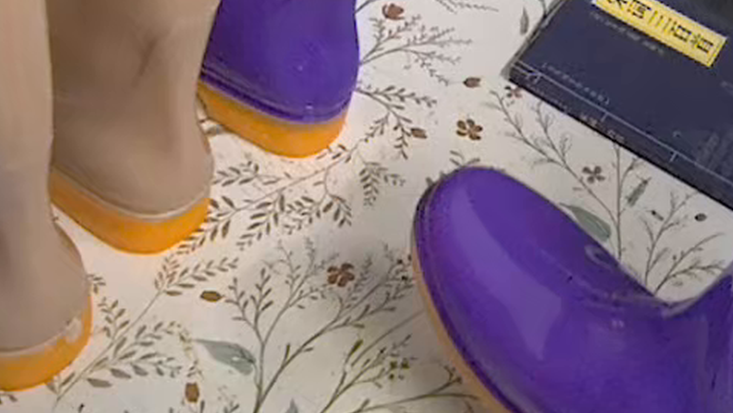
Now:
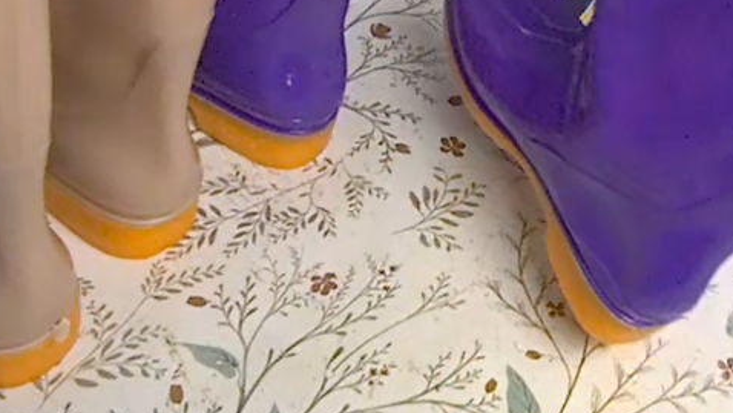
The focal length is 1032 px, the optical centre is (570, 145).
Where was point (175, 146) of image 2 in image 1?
[185, 137]
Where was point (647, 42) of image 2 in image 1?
moved
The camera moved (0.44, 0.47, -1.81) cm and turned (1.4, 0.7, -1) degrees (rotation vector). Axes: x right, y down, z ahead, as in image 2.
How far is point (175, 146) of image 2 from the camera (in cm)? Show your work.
Same point in image 1: (185, 137)
Lens distortion: small
Without the rotation = (185, 137) rotated by (-1.4, -0.7, 1) degrees = (171, 155)
Shift in y = 155 - 146 = 9 px, too small to triangulate
Estimated depth ≈ 48.6 cm
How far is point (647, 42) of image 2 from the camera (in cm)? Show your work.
Same point in image 1: it moved, so can't triangulate
Estimated depth ≈ 46.6 cm
